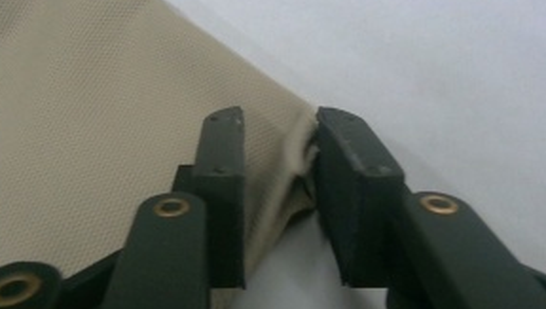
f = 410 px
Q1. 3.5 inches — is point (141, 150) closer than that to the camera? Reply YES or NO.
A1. NO.

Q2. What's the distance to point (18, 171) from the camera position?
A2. Roughly 4.6 inches.

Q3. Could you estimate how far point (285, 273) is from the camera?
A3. Roughly 3.9 inches.

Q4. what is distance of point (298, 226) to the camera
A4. Roughly 3.8 inches.

